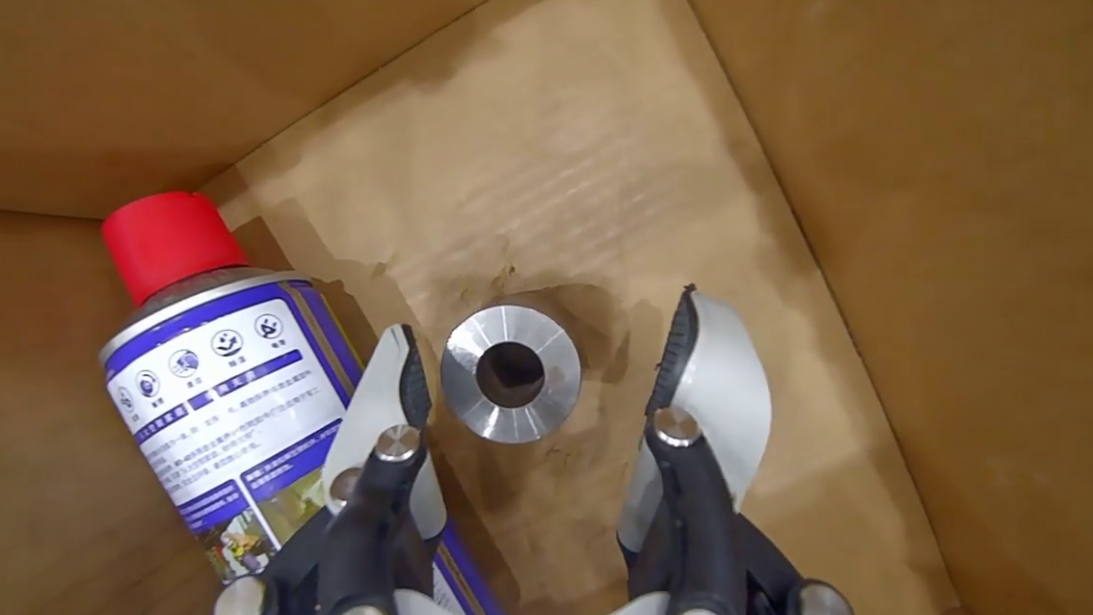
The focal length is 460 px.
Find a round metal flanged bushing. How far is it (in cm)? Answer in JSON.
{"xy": [510, 370], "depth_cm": 12.8}
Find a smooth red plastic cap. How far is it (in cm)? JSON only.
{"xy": [163, 239], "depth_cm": 12.8}
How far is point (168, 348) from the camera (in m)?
0.113
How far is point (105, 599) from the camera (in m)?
0.107
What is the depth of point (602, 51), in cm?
15.6
